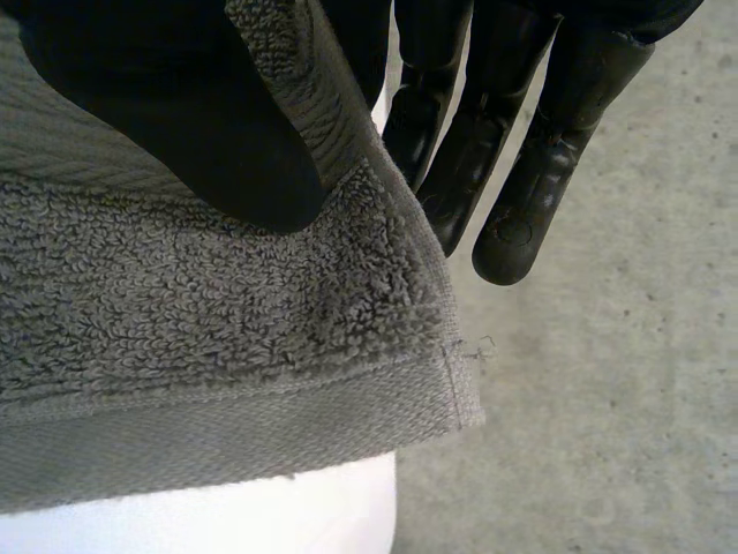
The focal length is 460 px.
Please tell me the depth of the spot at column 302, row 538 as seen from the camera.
0.365 m, roughly.
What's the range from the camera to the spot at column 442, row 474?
Depth: 0.556 m.
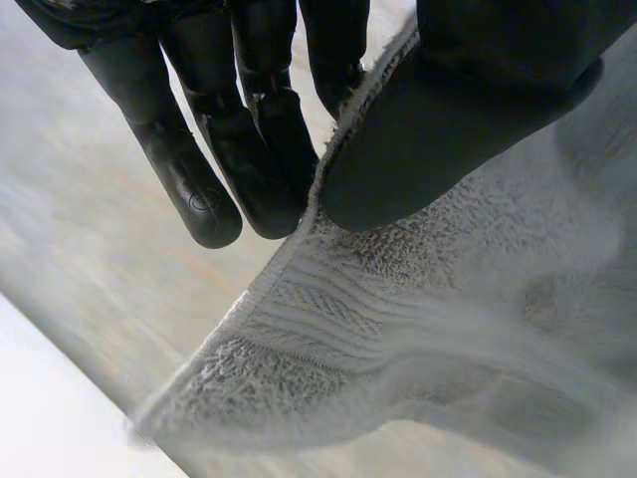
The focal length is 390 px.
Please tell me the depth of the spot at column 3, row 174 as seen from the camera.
0.673 m, roughly.
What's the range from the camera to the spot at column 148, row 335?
Depth: 0.567 m.
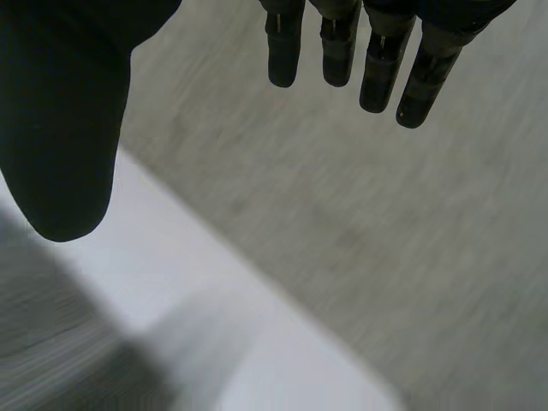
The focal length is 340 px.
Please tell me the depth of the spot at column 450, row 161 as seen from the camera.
0.525 m, roughly.
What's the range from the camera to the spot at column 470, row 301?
Depth: 0.542 m.
